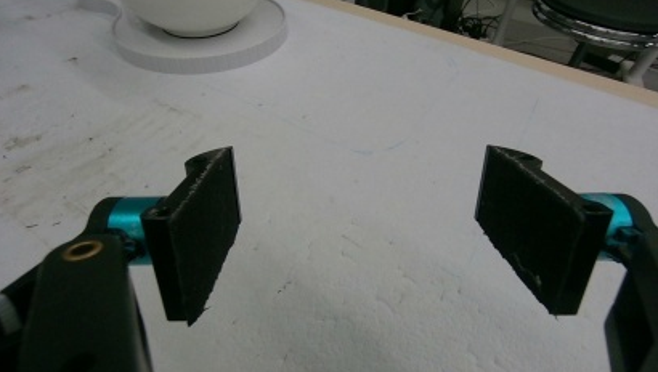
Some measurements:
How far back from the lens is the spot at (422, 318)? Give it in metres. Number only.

0.162

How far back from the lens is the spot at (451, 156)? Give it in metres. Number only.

0.240

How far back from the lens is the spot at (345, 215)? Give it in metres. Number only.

0.202

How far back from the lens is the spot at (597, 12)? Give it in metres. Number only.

0.765

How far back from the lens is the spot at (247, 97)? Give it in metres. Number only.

0.281

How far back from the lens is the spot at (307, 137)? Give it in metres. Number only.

0.249

